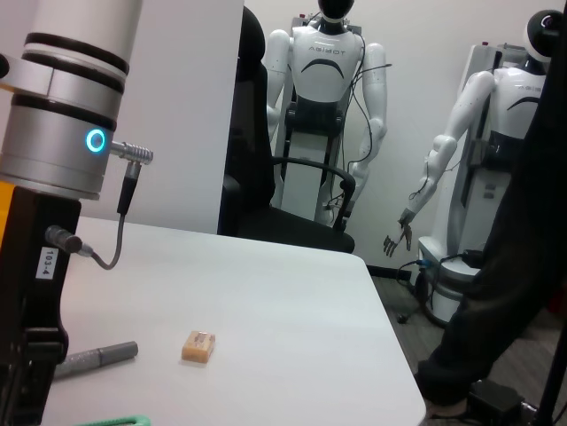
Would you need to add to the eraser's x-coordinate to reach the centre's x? Yes.
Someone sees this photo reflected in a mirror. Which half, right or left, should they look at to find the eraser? Right.
